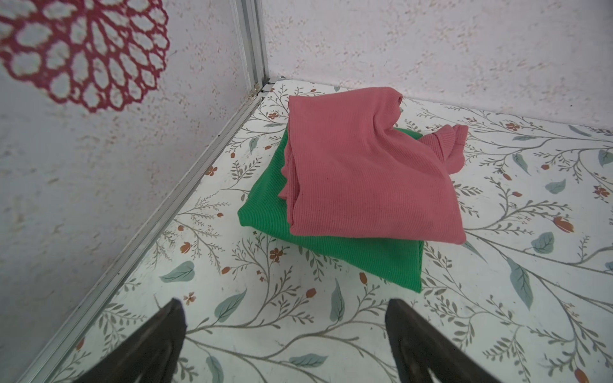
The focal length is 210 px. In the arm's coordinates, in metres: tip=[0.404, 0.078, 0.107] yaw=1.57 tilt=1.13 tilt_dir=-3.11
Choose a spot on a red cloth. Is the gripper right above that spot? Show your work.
Red cloth: at (369, 185)
Where the gripper would land: (296, 339)
Offset right in the image ≈ 0.062 m
Offset up in the image ≈ 0.084 m
Image right, in the arm's axes = (cos(yaw), sin(yaw)) = (cos(1.57), sin(1.57)) = (0.001, 1.000)
Image up, in the arm's axes = (-sin(yaw), cos(yaw)) = (-1.000, 0.001)
Move = offset right * image right + offset up * image up = 0.062 * (0.001, 1.000) + 0.084 * (-1.000, 0.001) = (-0.084, 0.062) m
New position = tip + move = (0.404, 0.078) + (-0.084, 0.062) = (0.320, 0.140) m
Length of the move = sqrt((-0.084)^2 + 0.062^2) = 0.104 m
Lined up (within 0.02 m)? 0.104 >= 0.02, so no
